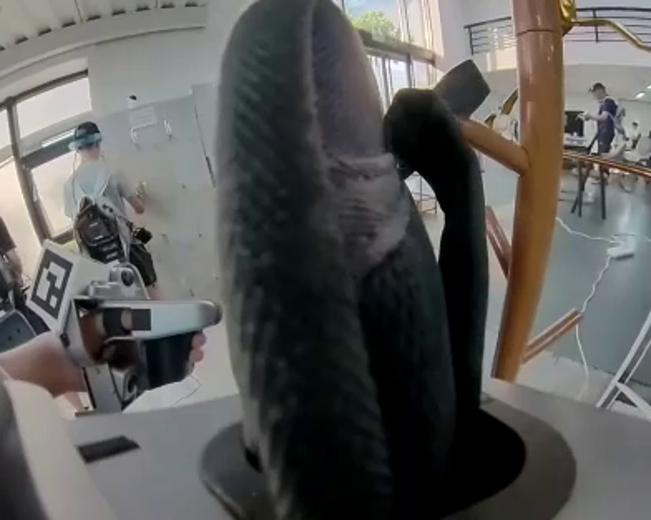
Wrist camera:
[request] Estimate the camera's range to pixel x=459, y=57. Give it in meters. Number only.
[reply] 4.35
[request] Estimate the camera's range to pixel x=188, y=195. Give it in meters. Number only.
[reply] 2.28
[request] Estimate the camera's range to pixel x=507, y=75. Give it in meters. Number only.
[reply] 3.91
[request] Estimate the camera's range to pixel x=616, y=181. Give it in meters. Number only.
[reply] 2.01
[request] Estimate the camera's range to pixel x=495, y=286. Give it in meters. Number only.
[reply] 1.30
[request] Estimate the camera's range to pixel x=505, y=30. Give it in meters. Number only.
[reply] 3.41
[request] Compute the depth of pixel x=228, y=112 in camera coordinates. Give it in meters. Number only.
[reply] 0.06
